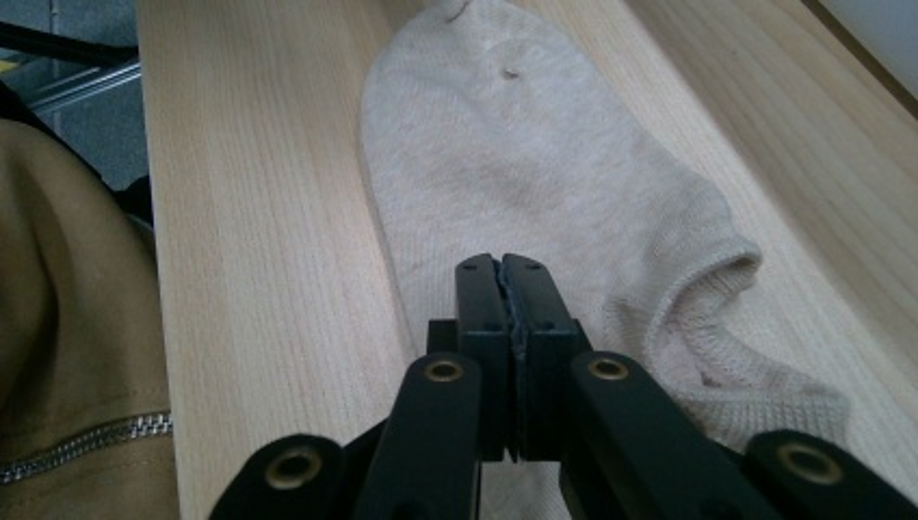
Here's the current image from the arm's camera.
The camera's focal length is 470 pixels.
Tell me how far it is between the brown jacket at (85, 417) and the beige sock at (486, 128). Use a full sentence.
The direct distance between the brown jacket at (85, 417) and the beige sock at (486, 128) works out to 6.0 inches.
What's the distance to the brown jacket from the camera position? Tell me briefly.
The brown jacket is at a depth of 5.6 inches.
